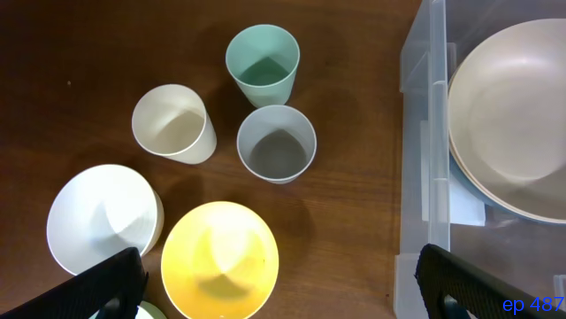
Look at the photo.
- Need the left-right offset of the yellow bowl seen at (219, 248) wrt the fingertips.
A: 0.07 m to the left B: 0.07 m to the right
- A
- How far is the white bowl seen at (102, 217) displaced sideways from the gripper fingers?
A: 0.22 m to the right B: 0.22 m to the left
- B
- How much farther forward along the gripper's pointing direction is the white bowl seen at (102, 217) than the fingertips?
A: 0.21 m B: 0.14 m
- A
